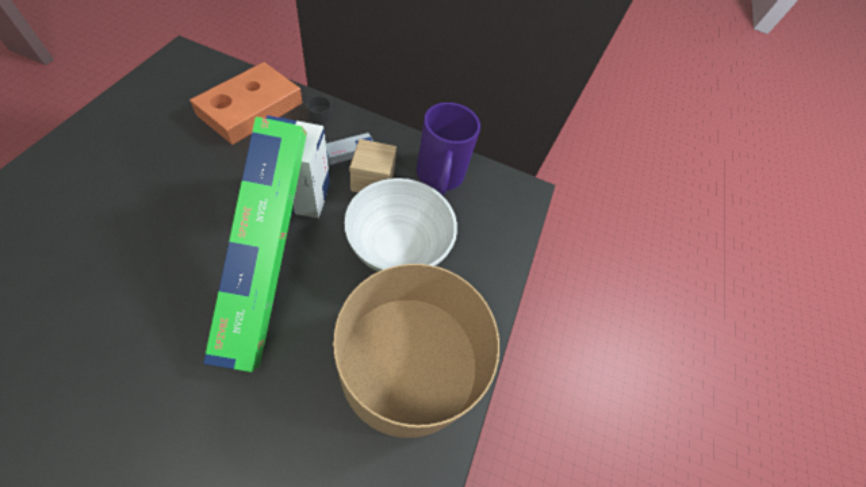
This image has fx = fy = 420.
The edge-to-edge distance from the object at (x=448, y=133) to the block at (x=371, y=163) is 3.0 cm.
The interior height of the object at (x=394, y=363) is 8.3 cm.
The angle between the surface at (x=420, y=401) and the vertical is 90°.
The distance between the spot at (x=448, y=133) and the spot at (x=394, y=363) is 30.0 cm.
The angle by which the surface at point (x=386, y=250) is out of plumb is 88°.
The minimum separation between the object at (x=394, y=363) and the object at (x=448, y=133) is 12.2 cm.
